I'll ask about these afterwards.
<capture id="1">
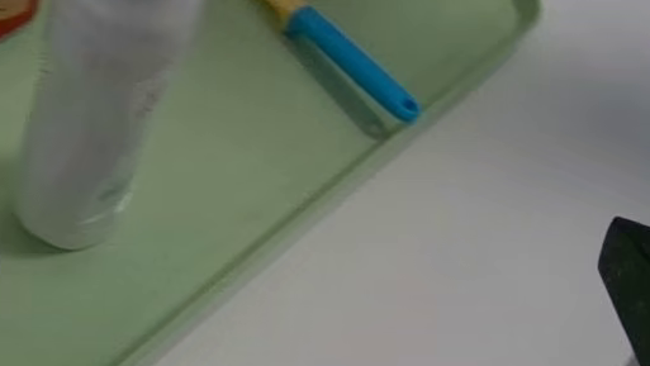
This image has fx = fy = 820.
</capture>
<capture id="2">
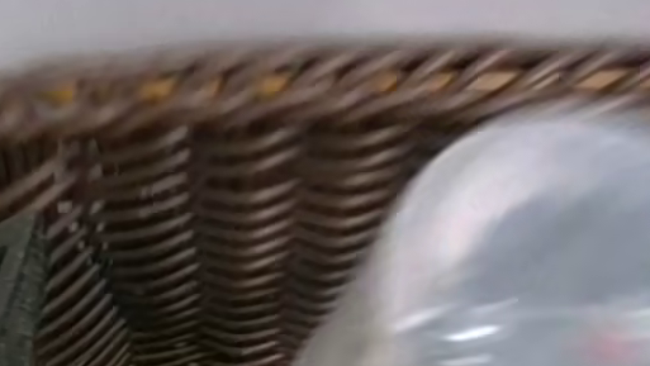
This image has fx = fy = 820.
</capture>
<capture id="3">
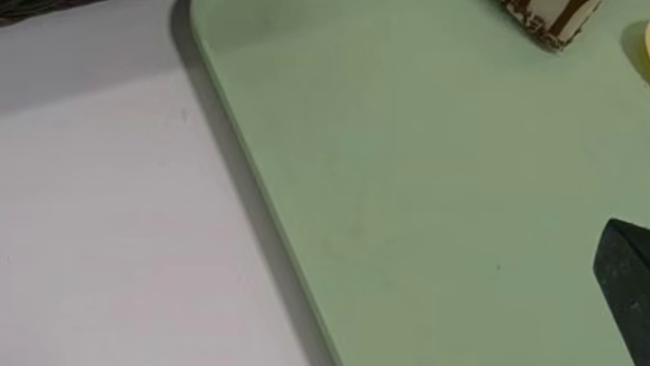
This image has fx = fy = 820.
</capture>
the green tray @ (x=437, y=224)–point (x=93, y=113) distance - 15.9 cm
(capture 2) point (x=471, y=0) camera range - 16.8 cm
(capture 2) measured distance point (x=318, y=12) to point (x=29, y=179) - 6.4 cm
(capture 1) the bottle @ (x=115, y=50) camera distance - 20.9 cm
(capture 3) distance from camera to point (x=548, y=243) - 37.2 cm
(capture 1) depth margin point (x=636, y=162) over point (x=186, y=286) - 15.2 cm
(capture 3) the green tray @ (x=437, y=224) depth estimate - 36.5 cm
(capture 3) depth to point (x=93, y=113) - 35.6 cm
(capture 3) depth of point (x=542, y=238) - 37.3 cm
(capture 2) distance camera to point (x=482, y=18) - 17.2 cm
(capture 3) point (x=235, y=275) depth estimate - 33.3 cm
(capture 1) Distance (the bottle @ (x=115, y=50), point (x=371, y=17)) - 24.2 cm
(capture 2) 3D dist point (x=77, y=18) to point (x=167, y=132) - 3.0 cm
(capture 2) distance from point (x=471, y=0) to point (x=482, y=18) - 0.6 cm
